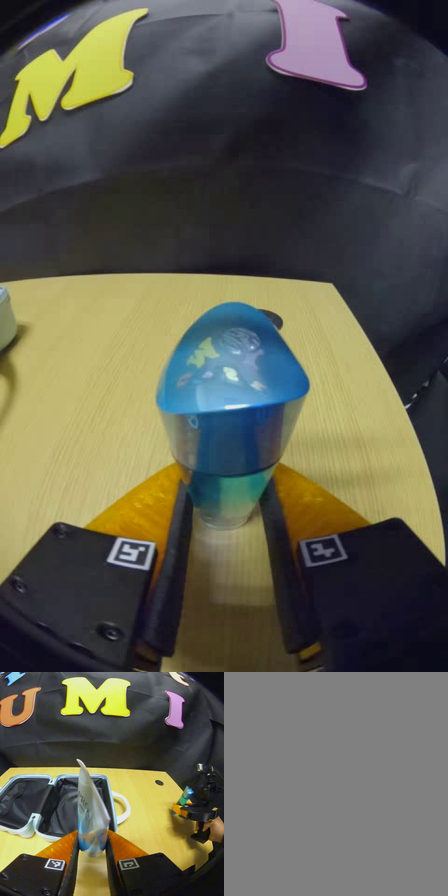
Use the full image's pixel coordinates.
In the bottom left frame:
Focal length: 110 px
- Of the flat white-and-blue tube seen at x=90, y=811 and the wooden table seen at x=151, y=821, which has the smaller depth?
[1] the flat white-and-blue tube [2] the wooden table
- 1
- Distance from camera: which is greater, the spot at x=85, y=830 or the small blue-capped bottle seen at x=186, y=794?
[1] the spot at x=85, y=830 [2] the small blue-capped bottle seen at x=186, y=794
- 2
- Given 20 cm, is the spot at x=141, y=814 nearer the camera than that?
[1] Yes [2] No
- 2
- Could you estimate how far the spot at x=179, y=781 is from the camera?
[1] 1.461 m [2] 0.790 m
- 2
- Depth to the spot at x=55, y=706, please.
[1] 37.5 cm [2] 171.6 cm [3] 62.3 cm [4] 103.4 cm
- 1
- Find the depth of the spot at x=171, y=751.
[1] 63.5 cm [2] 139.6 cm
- 1
